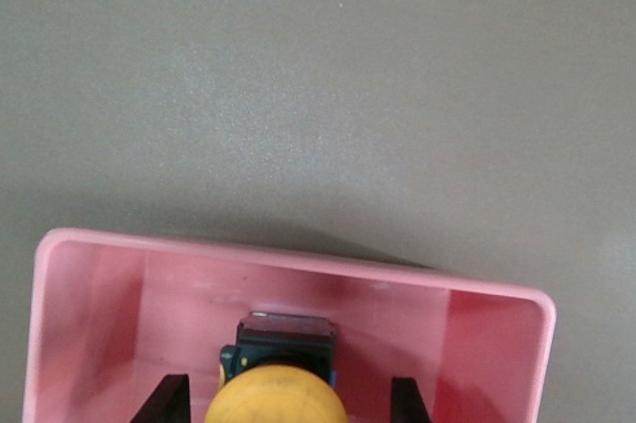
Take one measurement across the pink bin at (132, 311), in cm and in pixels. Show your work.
Physical size: about 14.3 cm
Edges: (27, 369), (534, 420)
Apparent size = sqrt((534 - 27)^2 + (420 - 369)^2) = 510 px
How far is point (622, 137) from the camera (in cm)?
21.0
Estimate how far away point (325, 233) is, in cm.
20.7
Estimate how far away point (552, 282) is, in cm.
21.4
